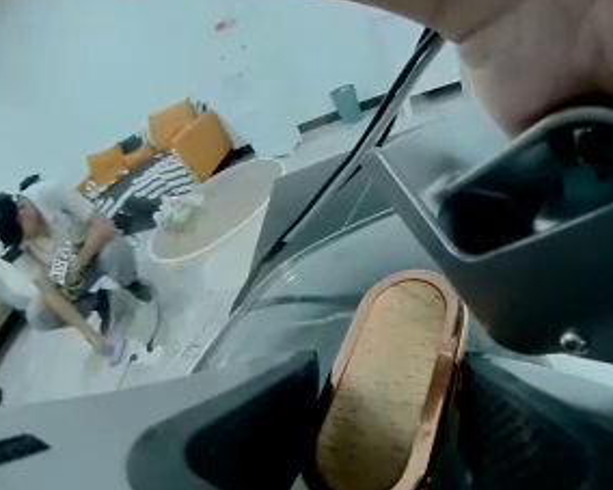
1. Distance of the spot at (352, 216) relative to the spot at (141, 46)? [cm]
311.2 cm
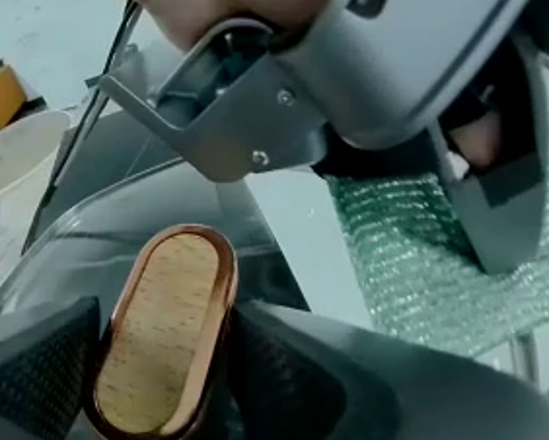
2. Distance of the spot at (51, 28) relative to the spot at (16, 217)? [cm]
179.9 cm
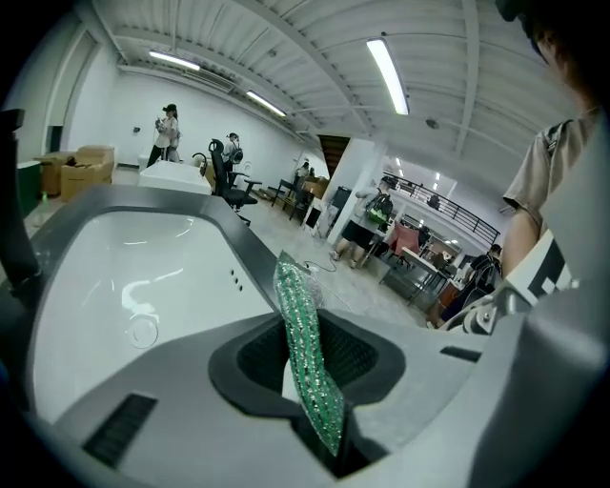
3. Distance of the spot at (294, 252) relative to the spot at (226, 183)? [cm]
136.9 cm
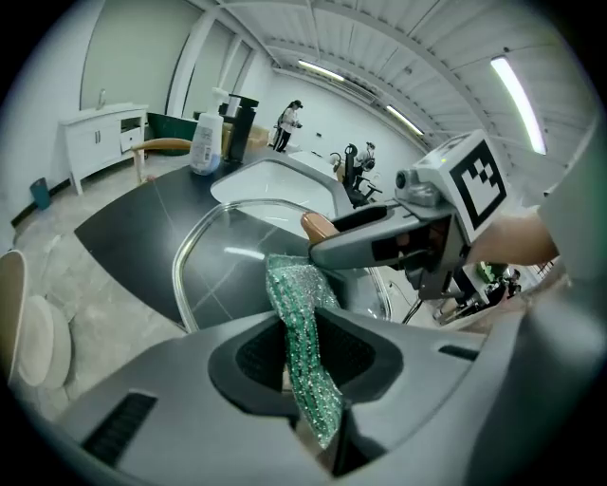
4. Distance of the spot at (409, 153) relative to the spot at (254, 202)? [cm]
577.6 cm
